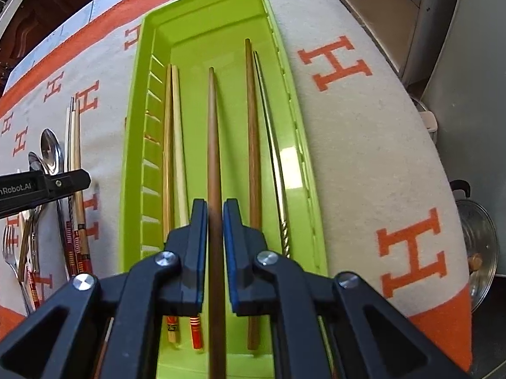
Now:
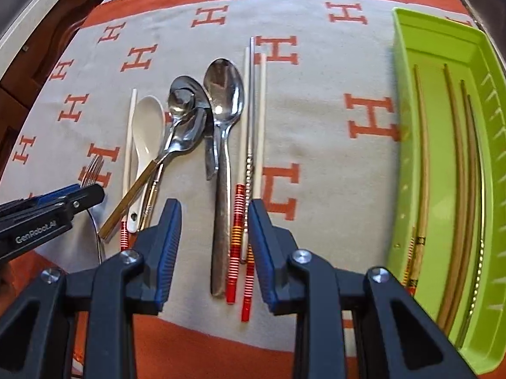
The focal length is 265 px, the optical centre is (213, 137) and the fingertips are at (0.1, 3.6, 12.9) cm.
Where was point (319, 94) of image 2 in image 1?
[108, 128]
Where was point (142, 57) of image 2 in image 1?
[21, 140]
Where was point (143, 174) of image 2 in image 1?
[24, 231]
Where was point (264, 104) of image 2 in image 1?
[77, 153]
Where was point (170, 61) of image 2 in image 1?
[34, 138]
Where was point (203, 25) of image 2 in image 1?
[50, 97]
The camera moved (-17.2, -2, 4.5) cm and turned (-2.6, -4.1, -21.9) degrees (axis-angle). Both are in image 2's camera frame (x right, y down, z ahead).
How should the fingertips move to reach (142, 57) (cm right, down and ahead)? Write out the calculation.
Match in image 1: (21, 140)
Lens distortion: too large to triangulate
Depth by eye ≈ 32.2 cm
Right of the camera ≈ -9.2 cm
Down from the camera ≈ -10.4 cm
Offset = (right, down, depth) − fingertips = (-9.2, -10.4, 32.2) − (0.1, 3.6, 12.9) = (-9.3, -14.0, 19.3) cm
Would closing now pinch that exact spot? no
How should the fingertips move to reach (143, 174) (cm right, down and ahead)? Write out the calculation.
Match in image 1: (24, 231)
Lens distortion: too large to triangulate
Depth by eye ≈ 21.8 cm
Right of the camera ≈ -5.9 cm
Down from the camera ≈ 3.1 cm
Offset = (right, down, depth) − fingertips = (-5.9, 3.1, 21.8) − (0.1, 3.6, 12.9) = (-6.0, -0.5, 8.9) cm
Would closing now pinch that exact spot? no
